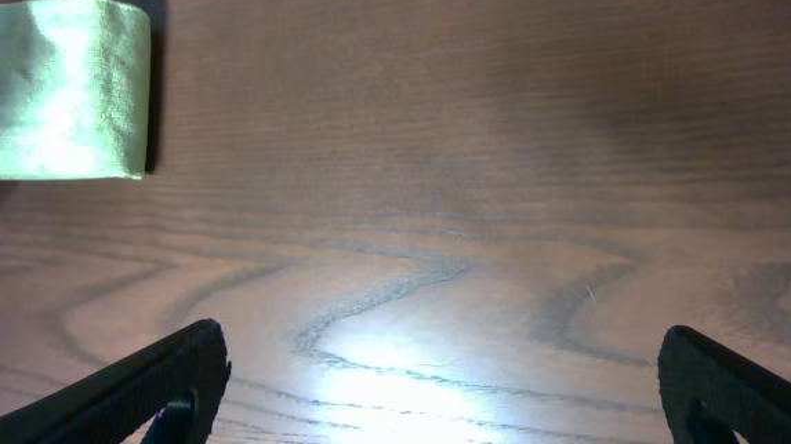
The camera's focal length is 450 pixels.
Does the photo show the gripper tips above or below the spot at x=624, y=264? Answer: below
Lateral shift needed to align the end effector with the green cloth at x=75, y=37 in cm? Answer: left: 21.9 cm
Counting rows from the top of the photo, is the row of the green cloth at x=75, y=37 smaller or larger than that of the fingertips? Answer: smaller
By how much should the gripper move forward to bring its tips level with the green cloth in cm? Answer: 20.7 cm
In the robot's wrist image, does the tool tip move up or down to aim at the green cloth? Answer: up
